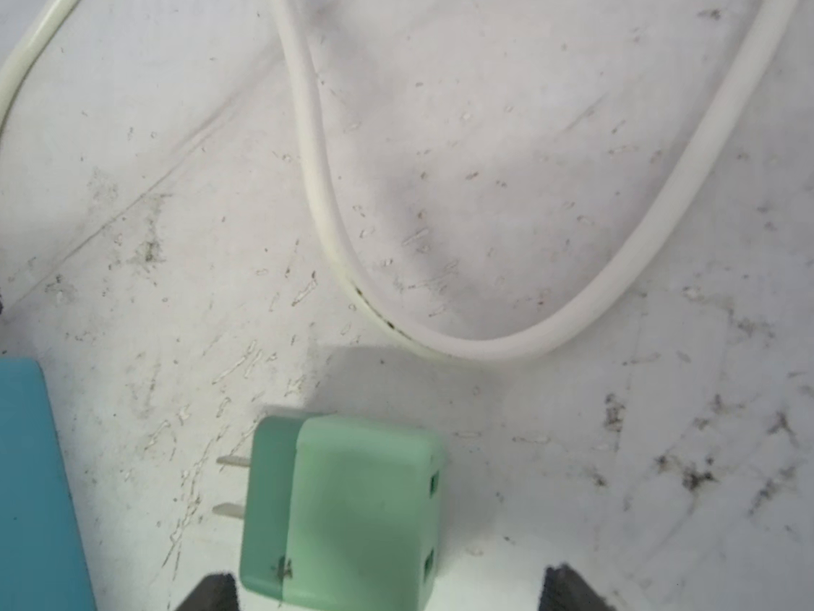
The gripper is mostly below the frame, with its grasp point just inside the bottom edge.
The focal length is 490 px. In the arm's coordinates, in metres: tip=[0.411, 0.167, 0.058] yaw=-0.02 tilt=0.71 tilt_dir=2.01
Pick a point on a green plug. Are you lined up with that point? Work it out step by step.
Green plug: at (341, 526)
Going straight down, the gripper lands at: (402, 570)
Offset right in the image ≈ -0.014 m
Offset up in the image ≈ 0.008 m
Image right, in the arm's axes = (cos(yaw), sin(yaw)) = (cos(-0.02), sin(-0.02)) = (1.000, -0.020)
Image up, in the arm's axes = (-sin(yaw), cos(yaw)) = (0.020, 1.000)
Move = offset right × image right + offset up × image up = -0.014 × (1.000, -0.020) + 0.008 × (0.020, 1.000) = (-0.014, 0.008) m
Target = tip + move = (0.411, 0.167) + (-0.014, 0.008) = (0.397, 0.175) m
Length of the move = √((-0.014)² + 0.008²) = 0.016 m
Lined up (within 0.02 m)? 0.016 < 0.02, so yes
